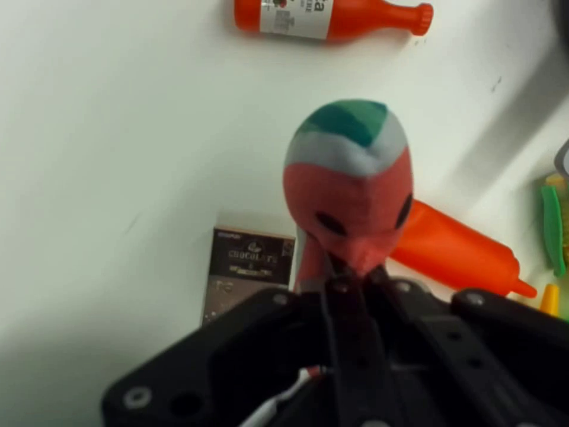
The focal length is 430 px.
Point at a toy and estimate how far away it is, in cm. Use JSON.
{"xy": [334, 19], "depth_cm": 23.8}
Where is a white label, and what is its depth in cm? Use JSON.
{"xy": [289, 24], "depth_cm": 24.2}
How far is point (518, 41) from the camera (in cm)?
26.6
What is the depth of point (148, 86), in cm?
26.6
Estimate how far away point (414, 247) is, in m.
0.244
